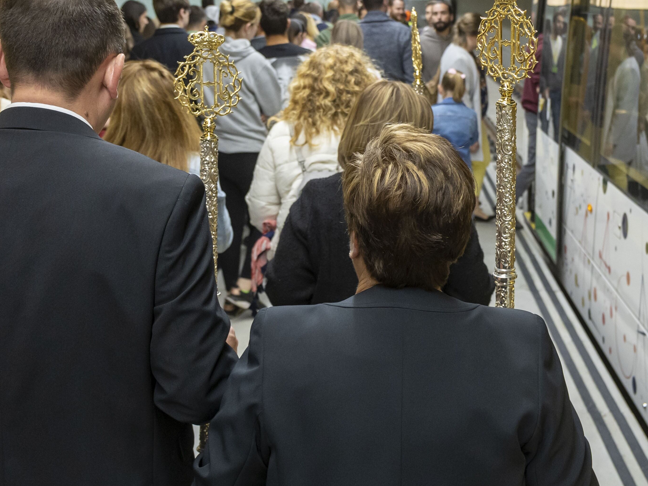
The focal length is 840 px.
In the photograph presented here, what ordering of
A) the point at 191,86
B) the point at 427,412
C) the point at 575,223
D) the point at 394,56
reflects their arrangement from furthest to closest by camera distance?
the point at 394,56, the point at 575,223, the point at 191,86, the point at 427,412

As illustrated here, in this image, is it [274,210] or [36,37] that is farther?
[274,210]

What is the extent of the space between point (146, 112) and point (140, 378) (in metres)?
1.53

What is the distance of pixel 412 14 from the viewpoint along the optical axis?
12.1ft

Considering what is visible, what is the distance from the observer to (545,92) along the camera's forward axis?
223 inches

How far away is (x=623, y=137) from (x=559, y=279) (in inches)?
82.0

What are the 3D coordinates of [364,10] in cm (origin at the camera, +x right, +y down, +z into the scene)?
(33, -190, 674)

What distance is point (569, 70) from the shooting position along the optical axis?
4.92m

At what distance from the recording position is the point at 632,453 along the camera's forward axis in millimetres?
3567

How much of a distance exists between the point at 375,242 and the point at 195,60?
40.1 inches

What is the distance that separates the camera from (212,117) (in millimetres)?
2146

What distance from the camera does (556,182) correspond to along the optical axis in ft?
17.4

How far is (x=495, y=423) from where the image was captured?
1271 millimetres

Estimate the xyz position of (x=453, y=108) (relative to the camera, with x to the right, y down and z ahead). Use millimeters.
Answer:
(713, -743, 4581)

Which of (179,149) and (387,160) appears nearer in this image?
(387,160)

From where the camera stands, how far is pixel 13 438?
143 cm

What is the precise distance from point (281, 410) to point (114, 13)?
2.43ft

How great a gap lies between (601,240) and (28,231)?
3.33 metres

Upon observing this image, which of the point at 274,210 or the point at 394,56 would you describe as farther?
the point at 394,56

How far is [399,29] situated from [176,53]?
179cm

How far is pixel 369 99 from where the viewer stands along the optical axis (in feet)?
8.11

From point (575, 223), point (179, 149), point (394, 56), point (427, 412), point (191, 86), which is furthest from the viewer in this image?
point (394, 56)

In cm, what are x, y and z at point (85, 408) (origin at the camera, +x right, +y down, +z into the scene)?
(-40, 28, 143)
